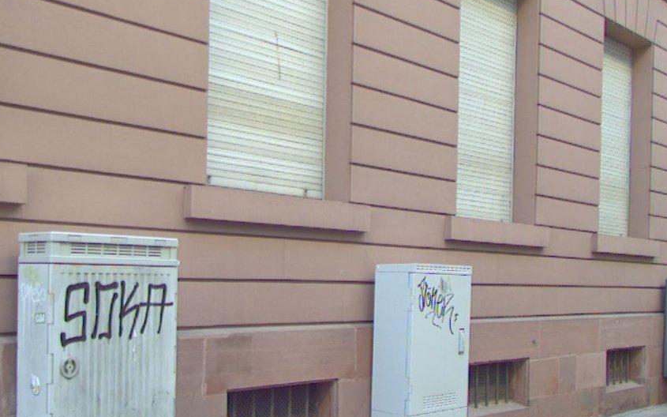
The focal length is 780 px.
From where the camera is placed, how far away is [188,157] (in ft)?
14.8

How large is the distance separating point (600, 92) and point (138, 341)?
21.1 feet

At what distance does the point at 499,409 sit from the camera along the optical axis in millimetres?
6974

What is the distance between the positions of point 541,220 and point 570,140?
96 centimetres

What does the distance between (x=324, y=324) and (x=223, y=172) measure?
120 cm

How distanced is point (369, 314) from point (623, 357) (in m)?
4.81

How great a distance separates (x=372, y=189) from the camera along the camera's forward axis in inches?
229

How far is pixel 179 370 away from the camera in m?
4.31

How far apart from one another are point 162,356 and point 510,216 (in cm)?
472

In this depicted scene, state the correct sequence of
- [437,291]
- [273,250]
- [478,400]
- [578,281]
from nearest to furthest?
[273,250] → [437,291] → [478,400] → [578,281]

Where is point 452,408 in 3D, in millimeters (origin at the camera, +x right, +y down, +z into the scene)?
(839, 1389, 5776)

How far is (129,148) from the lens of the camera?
4.19 meters

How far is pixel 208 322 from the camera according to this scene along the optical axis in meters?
4.59

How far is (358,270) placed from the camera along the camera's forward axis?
223 inches

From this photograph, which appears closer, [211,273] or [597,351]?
[211,273]

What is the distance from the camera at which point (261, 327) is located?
4860 mm

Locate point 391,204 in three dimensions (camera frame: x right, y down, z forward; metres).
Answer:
(0.40, -0.02, 6.01)

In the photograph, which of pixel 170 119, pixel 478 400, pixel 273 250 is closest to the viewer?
pixel 170 119

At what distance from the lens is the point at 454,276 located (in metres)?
5.84

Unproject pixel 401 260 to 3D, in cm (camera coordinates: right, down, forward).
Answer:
(45, 35, 561)

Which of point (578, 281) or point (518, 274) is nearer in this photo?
point (518, 274)

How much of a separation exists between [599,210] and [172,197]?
556cm

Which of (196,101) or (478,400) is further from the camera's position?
(478,400)
